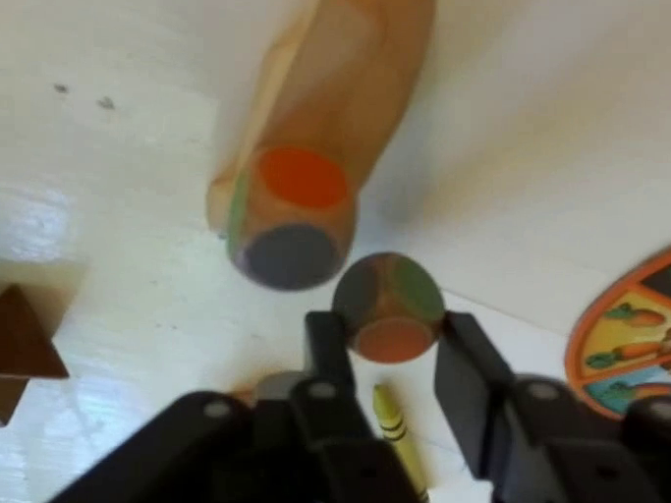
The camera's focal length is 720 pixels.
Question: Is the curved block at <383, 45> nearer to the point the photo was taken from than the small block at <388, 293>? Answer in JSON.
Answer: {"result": true}

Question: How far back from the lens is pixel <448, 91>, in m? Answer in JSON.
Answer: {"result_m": 0.152}

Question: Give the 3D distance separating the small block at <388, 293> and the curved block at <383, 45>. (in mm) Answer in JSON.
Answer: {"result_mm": 58}

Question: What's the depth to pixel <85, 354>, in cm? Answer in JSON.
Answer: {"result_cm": 20.3}

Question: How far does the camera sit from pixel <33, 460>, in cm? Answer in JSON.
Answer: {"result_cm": 24.4}

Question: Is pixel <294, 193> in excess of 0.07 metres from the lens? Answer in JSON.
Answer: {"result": true}

